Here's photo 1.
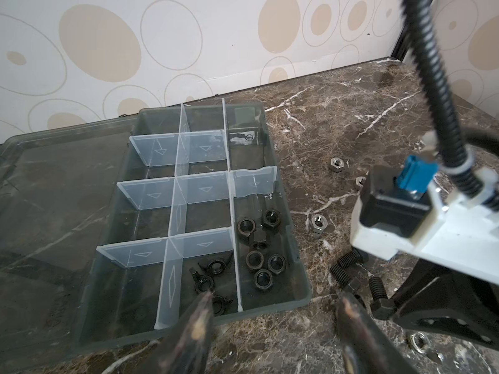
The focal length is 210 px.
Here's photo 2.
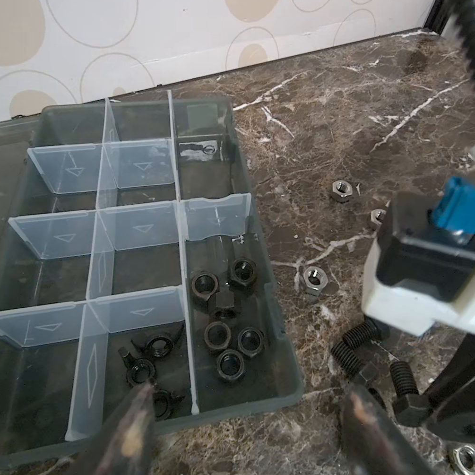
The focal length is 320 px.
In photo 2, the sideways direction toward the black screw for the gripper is right.
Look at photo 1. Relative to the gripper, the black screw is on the right.
